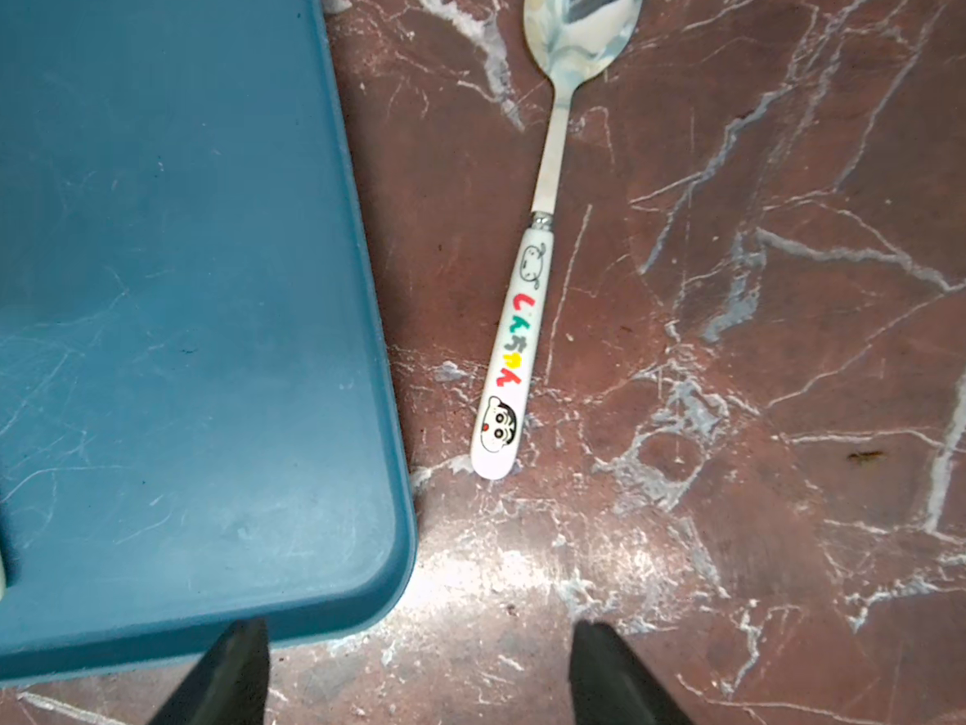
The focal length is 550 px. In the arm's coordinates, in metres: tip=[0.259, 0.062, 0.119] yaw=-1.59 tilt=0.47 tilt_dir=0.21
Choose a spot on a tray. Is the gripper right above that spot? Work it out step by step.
Tray: at (86, 22)
Going straight down, the gripper lands at: (452, 482)
Gap right in the image ≈ -0.138 m
Gap up in the image ≈ 0.157 m
Image right, in the arm's axes = (cos(yaw), sin(yaw)) = (cos(-1.59), sin(-1.59)) = (-0.019, -1.000)
Image up, in the arm's axes = (-sin(yaw), cos(yaw)) = (1.000, -0.019)
Move = gap right · image right + gap up · image up = -0.138 · (-0.019, -1.000) + 0.157 · (1.000, -0.019) = (0.160, 0.135) m
Target = tip + move = (0.259, 0.062) + (0.160, 0.135) = (0.419, 0.197) m
Distance to move = √(0.160² + 0.135²) = 0.209 m
Lined up (within 0.02 m)? 0.209 ≥ 0.02, so no
